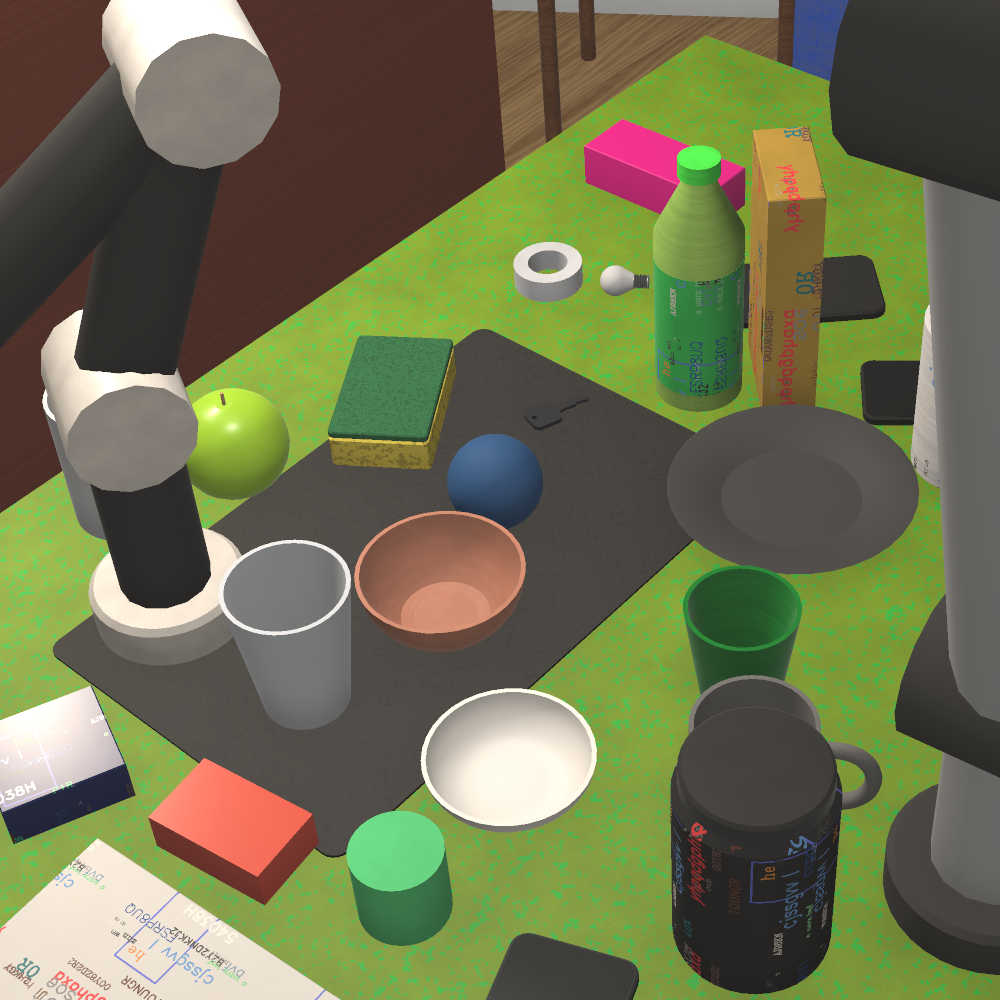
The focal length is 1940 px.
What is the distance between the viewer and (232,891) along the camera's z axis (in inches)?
45.18

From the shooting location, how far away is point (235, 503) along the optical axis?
4.579ft

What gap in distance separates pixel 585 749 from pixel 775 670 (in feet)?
0.41

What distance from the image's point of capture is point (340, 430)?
1.39m

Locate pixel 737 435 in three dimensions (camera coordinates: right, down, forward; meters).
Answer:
(0.171, -0.046, 1.391)

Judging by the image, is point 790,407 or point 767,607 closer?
point 767,607

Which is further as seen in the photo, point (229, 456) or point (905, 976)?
point (229, 456)

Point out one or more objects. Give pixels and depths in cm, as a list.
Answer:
- bowl [509,759]: 119.8 cm
- cup [285,600]: 123.7 cm

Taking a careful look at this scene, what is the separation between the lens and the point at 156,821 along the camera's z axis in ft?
3.78

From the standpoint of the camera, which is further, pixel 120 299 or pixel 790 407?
pixel 790 407

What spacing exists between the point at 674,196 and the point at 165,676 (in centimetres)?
47.6

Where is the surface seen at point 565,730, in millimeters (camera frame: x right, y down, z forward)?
(41, 143, 1198)

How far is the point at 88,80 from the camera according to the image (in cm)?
167.1

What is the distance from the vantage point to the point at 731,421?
1.40 metres

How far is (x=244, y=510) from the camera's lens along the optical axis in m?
1.39

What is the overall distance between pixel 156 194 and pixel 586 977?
0.50 m

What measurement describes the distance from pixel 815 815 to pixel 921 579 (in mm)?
354

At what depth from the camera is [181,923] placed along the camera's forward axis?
3.584 ft
